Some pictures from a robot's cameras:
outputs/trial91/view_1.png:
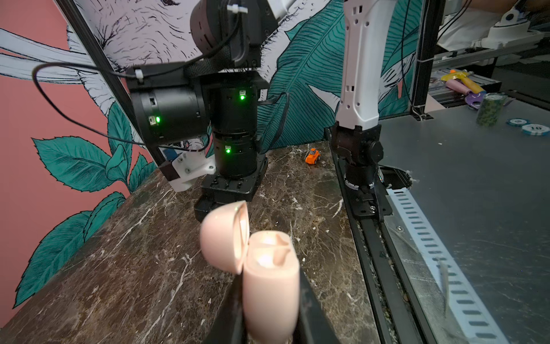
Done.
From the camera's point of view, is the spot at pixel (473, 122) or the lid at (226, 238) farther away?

the spot at pixel (473, 122)

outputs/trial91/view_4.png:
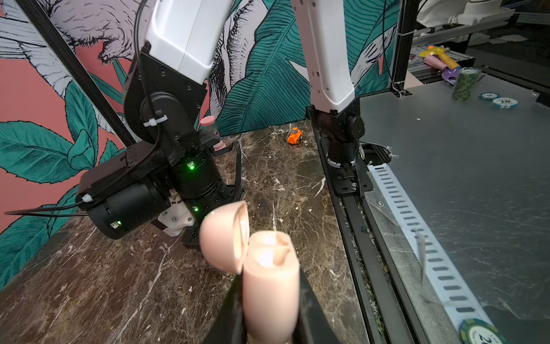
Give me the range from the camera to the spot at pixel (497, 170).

34.7 cm

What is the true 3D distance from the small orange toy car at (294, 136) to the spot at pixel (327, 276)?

34.6 cm

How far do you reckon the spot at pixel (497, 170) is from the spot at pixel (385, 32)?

44.4 cm

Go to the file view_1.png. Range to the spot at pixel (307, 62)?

61.2 cm

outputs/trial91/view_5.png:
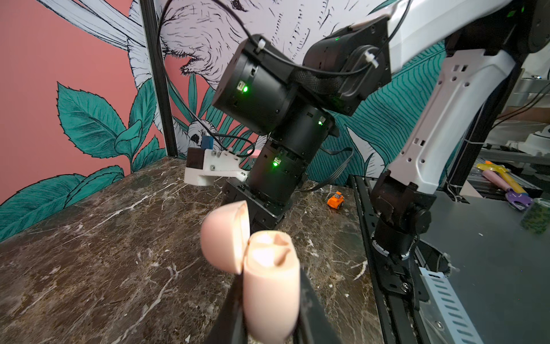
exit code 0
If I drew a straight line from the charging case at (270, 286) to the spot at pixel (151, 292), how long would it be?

34.7 cm

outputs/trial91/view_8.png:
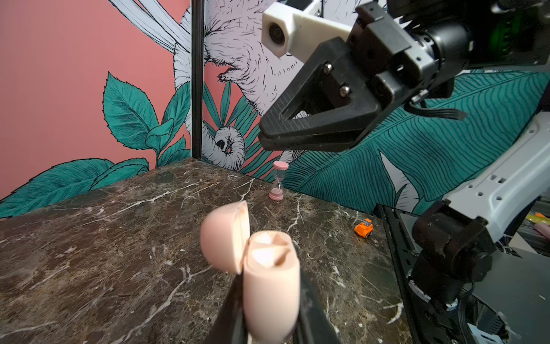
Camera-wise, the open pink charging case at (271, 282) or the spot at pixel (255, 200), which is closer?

the open pink charging case at (271, 282)

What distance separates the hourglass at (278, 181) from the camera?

56.6 cm

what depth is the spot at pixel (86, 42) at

45.0 cm

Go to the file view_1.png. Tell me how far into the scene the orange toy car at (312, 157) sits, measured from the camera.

56.0 cm

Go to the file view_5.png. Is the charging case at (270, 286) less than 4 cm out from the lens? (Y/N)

N

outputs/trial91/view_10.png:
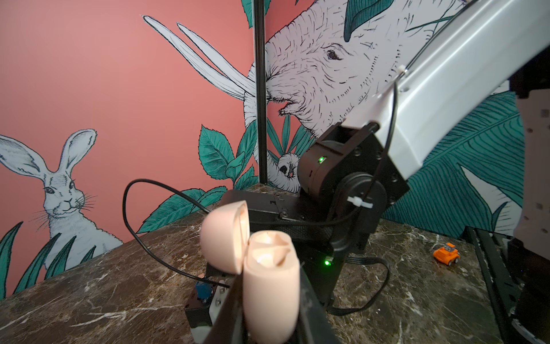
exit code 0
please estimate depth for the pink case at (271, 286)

6.2 cm

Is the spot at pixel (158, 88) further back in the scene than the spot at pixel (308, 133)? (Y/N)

N

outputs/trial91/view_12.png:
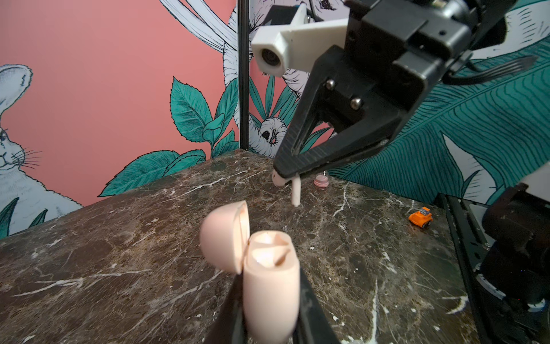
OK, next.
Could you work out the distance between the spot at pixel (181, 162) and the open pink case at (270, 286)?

69.3 cm

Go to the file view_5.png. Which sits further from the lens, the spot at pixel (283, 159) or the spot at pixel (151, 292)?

the spot at pixel (151, 292)

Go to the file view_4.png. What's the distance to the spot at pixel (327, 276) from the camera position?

28.7 cm

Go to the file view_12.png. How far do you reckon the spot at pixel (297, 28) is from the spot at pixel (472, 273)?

44.3 cm

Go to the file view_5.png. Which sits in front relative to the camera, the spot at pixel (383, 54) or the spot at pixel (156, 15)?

the spot at pixel (383, 54)

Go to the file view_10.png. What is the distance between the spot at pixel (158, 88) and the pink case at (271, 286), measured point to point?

64.9 cm

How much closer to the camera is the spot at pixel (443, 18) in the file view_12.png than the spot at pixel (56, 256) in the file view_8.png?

22.0 cm

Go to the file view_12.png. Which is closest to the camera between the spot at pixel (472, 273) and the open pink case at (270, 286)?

the open pink case at (270, 286)

